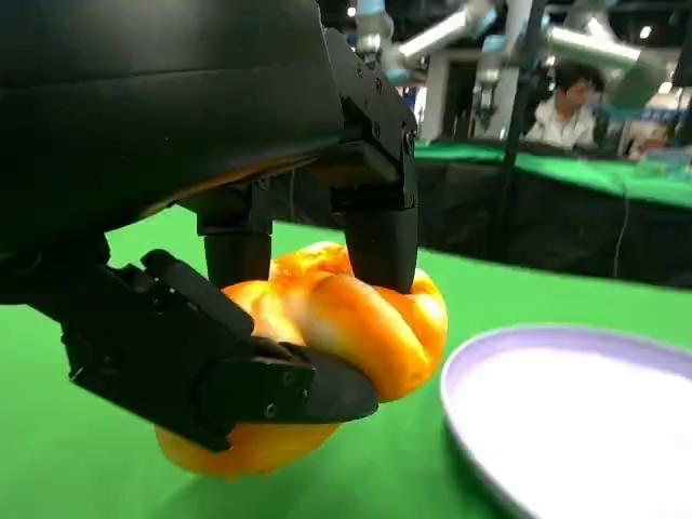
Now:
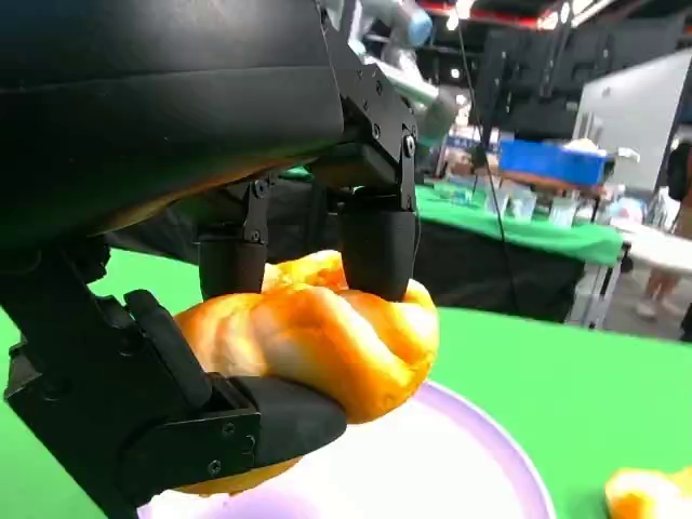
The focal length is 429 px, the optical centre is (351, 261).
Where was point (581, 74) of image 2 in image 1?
out of view
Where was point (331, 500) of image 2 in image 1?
[619, 465]
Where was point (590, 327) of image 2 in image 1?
out of view
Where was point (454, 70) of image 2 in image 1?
[646, 29]
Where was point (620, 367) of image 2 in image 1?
out of view
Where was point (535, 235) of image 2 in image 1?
out of view
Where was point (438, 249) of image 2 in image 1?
[650, 232]
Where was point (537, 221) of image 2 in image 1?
out of view
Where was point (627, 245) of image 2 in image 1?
out of view
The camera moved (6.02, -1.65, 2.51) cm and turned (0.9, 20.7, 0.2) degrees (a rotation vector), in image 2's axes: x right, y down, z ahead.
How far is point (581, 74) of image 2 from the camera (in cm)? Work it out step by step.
Same point in image 1: out of view, so can't triangulate
Depth ≈ 201.3 cm
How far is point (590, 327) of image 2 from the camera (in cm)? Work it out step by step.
Same point in image 1: out of view, so can't triangulate
Depth ≈ 92.3 cm
